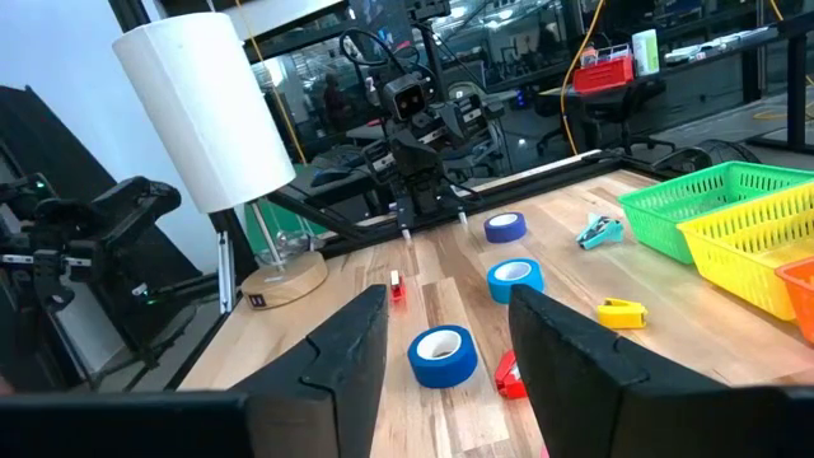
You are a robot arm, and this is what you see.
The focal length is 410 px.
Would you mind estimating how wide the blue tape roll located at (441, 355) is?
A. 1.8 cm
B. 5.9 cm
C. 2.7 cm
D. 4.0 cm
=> B
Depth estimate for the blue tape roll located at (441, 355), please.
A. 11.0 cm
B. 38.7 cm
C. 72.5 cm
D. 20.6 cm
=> B
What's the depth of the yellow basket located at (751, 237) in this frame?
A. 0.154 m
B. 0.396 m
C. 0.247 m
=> B
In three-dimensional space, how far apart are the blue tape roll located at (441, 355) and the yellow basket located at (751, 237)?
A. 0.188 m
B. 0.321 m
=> B
